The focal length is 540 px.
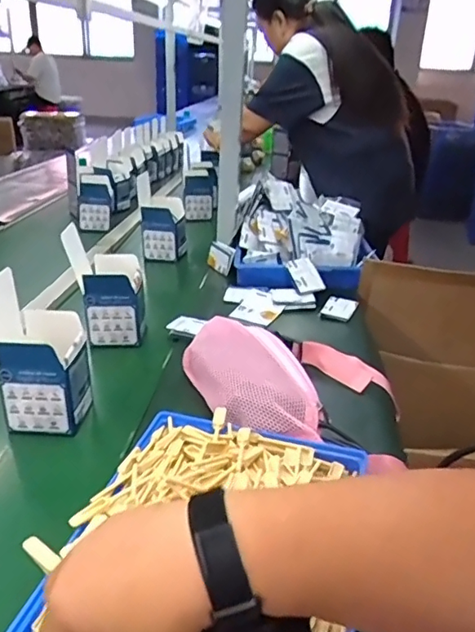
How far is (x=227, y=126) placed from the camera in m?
1.095

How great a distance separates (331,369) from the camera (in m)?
0.751

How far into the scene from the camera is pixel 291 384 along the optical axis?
64.2cm

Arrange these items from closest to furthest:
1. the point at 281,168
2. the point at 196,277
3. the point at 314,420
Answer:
the point at 314,420, the point at 196,277, the point at 281,168

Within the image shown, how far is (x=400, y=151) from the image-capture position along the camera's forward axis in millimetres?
1523

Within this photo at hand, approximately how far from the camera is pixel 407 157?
1.529 m

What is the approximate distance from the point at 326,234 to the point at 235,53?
40.1cm

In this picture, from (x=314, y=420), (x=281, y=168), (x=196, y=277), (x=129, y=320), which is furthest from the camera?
(x=281, y=168)

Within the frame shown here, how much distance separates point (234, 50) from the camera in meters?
1.063

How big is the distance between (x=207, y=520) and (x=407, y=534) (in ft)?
0.373

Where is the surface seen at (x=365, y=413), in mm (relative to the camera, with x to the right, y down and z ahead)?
(164, 125, 690)

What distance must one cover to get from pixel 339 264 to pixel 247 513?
2.526 ft

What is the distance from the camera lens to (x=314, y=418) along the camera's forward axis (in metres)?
0.602

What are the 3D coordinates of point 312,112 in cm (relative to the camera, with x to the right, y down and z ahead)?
(20.5, -56.2, 147.3)

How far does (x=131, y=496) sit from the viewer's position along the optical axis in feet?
1.533

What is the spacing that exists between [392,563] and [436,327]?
778 millimetres

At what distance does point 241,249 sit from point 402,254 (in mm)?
1409

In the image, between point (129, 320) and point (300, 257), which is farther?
point (300, 257)

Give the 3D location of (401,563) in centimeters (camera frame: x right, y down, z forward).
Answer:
(9.0, 13.7, 29.7)

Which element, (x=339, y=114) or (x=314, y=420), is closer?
(x=314, y=420)

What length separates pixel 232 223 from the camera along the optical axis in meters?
1.130

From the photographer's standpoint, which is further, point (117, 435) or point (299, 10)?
point (299, 10)

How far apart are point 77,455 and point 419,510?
0.474 metres
